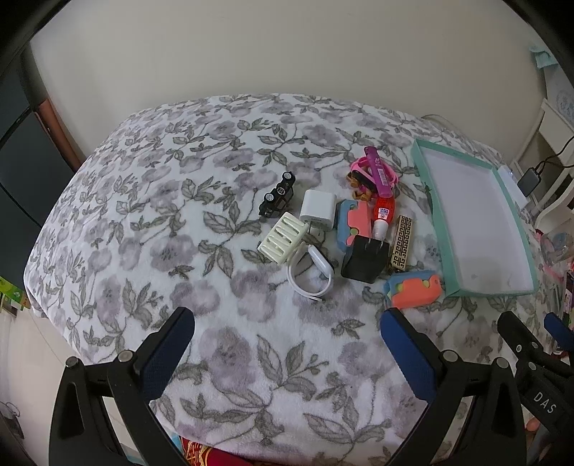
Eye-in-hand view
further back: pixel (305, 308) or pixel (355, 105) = pixel (355, 105)
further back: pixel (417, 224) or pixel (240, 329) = pixel (417, 224)
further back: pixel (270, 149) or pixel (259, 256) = pixel (270, 149)
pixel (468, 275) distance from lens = 23.1cm
